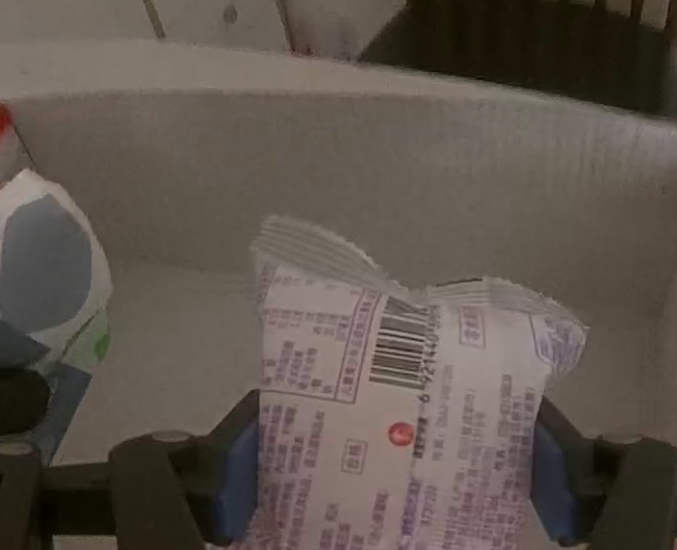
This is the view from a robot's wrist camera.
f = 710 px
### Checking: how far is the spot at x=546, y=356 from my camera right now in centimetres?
~13.0 centimeters

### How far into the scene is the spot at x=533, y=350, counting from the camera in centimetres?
~13.0 centimeters

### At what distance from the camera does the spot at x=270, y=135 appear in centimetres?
~25.6 centimeters

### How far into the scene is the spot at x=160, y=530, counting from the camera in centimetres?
~7.4 centimeters

